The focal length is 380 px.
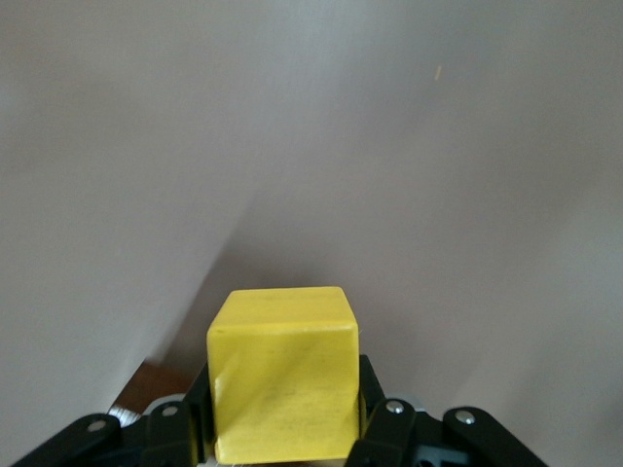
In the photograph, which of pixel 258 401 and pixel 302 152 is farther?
pixel 302 152

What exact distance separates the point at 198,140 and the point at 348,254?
210 millimetres

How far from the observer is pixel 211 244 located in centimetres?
42.6

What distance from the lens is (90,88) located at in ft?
1.263

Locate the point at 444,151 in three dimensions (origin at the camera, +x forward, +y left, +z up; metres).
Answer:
(0.433, -0.150, 0.097)

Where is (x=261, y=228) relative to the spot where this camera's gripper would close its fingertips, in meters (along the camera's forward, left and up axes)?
(0.264, 0.049, 0.068)

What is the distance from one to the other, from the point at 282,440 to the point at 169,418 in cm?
3.8

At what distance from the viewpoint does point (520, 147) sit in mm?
441

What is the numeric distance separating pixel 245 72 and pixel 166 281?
24.7 cm

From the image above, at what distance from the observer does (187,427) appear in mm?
110

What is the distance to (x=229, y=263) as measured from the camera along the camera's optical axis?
0.431m

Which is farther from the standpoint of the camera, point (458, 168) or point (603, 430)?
point (603, 430)

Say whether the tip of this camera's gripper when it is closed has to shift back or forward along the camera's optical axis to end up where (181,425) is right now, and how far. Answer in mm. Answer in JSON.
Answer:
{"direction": "back", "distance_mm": 56}

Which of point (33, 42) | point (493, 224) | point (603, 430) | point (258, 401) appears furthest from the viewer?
point (603, 430)

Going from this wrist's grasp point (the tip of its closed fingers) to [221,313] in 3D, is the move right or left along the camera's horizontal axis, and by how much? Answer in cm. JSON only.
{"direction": "left", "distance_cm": 2.3}

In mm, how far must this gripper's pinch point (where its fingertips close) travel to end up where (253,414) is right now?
42

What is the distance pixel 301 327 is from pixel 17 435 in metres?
0.513

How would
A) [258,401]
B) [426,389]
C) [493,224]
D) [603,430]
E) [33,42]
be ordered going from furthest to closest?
[603,430], [426,389], [493,224], [33,42], [258,401]

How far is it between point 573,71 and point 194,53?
1.401 ft

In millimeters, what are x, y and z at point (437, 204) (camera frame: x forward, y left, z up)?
(444, -146, 36)

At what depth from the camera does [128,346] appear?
1.435 ft

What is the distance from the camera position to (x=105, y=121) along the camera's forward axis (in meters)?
0.392

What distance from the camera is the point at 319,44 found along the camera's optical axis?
0.400 metres

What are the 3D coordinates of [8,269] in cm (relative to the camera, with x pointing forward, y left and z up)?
(40.9, 33.5, -3.8)

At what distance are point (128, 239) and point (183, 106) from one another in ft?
0.517

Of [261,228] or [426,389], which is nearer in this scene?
[261,228]

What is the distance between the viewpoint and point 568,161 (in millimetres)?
450
